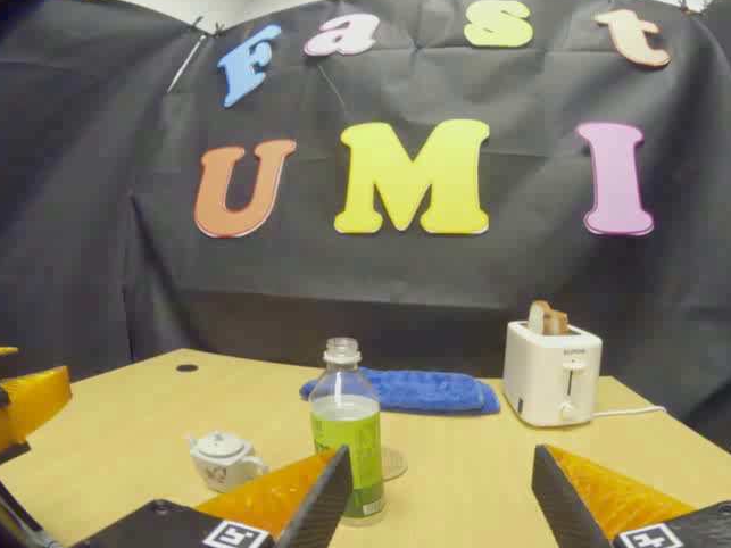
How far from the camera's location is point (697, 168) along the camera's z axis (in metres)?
0.54

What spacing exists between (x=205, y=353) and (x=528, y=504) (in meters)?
0.97

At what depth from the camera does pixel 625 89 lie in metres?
0.63

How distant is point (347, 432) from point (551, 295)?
1.957 ft

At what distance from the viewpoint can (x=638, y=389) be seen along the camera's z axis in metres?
0.60

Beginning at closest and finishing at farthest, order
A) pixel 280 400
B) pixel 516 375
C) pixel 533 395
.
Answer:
1. pixel 533 395
2. pixel 516 375
3. pixel 280 400

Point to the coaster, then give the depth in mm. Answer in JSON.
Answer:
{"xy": [393, 463], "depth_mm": 414}

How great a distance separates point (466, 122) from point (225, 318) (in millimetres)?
859

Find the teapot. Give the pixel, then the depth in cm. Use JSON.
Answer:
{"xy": [225, 461], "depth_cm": 30.6}

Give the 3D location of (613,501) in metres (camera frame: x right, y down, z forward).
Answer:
(0.070, 0.079, 0.070)

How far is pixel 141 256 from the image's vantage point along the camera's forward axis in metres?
1.12

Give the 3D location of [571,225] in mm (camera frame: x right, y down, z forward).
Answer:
(429, -124, 678)

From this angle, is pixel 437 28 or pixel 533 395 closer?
pixel 533 395

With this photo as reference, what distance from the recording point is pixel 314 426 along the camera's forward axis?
0.28 metres

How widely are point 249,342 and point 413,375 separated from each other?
1.557 feet

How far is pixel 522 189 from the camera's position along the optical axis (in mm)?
731

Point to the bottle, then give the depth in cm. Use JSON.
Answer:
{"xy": [349, 433], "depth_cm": 27.2}

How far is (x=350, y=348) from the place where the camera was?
29.8 cm

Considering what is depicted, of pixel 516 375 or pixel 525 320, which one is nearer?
pixel 516 375

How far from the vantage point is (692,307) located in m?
0.54
